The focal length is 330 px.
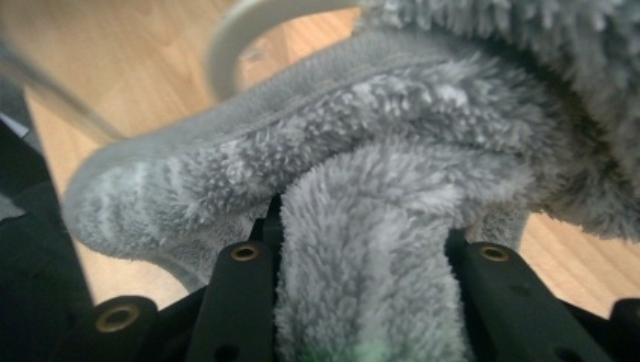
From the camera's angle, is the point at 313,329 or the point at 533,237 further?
the point at 533,237

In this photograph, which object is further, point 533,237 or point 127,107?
point 127,107

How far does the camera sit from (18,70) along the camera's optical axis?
231 mm

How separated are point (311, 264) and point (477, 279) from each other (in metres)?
0.033

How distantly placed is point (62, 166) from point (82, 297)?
0.114 m

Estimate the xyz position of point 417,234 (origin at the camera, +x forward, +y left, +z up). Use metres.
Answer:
(0.069, -0.021, -0.011)

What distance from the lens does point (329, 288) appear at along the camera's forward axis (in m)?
0.064

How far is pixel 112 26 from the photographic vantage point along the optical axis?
0.240 m

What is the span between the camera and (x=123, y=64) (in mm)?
225

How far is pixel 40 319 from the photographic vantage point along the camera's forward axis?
0.231m

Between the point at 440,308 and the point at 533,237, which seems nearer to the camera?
the point at 440,308

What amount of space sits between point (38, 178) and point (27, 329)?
24.5 cm

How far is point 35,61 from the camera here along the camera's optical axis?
233mm

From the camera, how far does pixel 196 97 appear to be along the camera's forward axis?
0.686 ft

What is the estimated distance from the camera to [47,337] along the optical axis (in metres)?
0.226

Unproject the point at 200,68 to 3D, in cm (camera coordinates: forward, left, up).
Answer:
(21.8, 8.0, 7.5)

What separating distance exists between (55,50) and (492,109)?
29.3 cm
